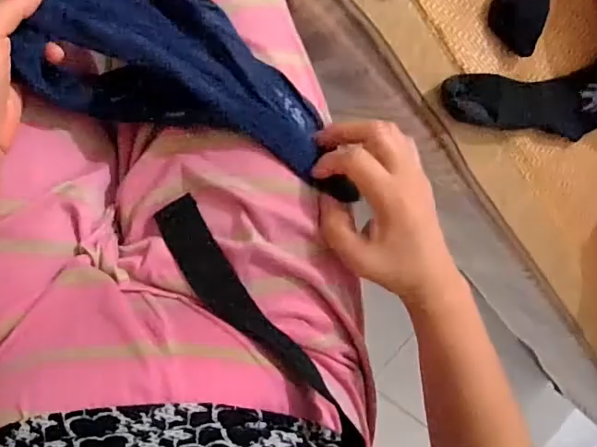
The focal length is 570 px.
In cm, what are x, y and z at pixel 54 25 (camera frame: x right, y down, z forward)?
(-15.5, -12.6, 32.5)

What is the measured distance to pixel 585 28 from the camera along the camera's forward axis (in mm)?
561

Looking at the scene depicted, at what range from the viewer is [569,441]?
1.456 meters

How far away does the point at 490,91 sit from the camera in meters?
0.522

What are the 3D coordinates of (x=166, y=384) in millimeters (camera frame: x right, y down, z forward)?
(-74, 95, 319)

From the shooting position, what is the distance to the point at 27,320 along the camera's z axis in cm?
35.1

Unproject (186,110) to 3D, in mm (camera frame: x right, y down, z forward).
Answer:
(-77, -78, 381)

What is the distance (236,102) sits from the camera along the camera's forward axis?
37.9cm

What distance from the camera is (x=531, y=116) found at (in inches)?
21.96

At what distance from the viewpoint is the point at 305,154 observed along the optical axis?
411 mm

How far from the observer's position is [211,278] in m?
0.398

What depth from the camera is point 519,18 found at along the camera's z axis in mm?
504
